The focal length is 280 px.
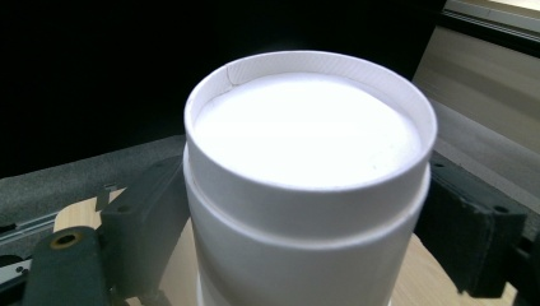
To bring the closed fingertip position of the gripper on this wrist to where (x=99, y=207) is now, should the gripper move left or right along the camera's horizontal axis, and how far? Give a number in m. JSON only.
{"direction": "left", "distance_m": 0.301}

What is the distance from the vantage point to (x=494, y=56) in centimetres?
117.9

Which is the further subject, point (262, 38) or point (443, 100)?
point (443, 100)

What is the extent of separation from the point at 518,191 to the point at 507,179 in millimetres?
71

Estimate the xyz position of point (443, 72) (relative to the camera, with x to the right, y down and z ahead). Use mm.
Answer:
(872, -403, 1376)

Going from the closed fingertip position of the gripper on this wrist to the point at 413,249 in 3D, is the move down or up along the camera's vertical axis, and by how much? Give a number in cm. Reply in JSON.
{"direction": "down", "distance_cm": 13.6}

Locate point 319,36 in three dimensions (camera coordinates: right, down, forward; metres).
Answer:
(0.171, -0.402, 0.955)

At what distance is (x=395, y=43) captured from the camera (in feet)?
3.515

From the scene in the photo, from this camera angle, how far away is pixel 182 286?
0.374m

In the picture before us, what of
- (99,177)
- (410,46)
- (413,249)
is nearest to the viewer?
(413,249)

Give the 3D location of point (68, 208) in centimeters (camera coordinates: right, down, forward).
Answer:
(-34.9, 9.7, 47.6)

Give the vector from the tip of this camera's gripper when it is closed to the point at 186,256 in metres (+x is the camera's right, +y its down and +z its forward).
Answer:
(-0.131, 0.147, 0.293)

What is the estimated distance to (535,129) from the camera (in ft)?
3.673

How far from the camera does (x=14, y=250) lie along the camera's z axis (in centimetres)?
110.8

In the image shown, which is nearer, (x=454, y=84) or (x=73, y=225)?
(x=73, y=225)

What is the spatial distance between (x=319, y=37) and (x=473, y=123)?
1.027m

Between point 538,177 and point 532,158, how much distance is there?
0.090 meters

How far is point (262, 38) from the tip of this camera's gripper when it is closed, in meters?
0.880

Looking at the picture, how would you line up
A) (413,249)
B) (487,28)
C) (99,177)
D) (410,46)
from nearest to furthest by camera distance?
(413,249) → (487,28) → (410,46) → (99,177)

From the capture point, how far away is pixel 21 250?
43.80 inches

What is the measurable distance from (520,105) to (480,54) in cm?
27.3

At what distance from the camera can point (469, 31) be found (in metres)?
0.891

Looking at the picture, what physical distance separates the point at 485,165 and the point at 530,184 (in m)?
0.186

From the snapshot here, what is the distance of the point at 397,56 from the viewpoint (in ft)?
3.655

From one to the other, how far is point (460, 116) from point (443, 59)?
1.079 ft

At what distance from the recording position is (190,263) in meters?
0.398
